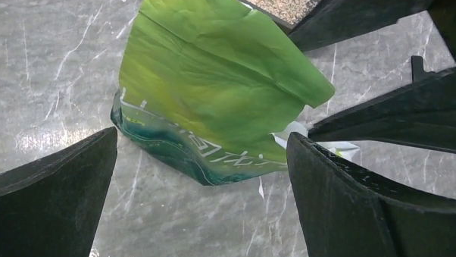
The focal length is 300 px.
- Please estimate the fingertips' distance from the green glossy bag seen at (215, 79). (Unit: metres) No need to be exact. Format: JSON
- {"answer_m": 0.05}
